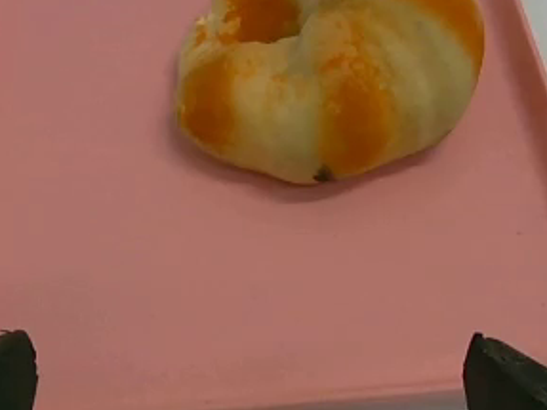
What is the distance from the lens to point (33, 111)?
29.4 centimetres

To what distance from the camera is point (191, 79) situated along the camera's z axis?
0.851ft

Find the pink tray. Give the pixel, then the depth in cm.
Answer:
[82, 283], 24.7 cm

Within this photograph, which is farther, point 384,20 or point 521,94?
point 521,94

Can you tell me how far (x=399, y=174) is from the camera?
26.6 centimetres

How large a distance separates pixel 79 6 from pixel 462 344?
216mm

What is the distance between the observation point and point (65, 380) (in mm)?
227

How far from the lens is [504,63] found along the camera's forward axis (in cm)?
29.5

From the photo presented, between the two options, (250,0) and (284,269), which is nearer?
(284,269)

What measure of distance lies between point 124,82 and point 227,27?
4.8 cm

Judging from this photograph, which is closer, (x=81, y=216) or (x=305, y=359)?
(x=305, y=359)

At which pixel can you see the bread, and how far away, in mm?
(326, 50), 243 mm

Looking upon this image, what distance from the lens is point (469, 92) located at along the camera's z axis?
9.94 inches

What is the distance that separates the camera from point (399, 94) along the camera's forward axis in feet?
0.787

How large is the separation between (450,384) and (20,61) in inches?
8.39

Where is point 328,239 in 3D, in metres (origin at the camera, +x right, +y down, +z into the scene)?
(0.019, 0.012, 0.252)

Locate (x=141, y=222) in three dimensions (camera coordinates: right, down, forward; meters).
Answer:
(-0.046, 0.006, 0.260)

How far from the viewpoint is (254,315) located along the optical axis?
9.30 inches

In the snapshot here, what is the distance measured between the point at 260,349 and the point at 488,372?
104 millimetres
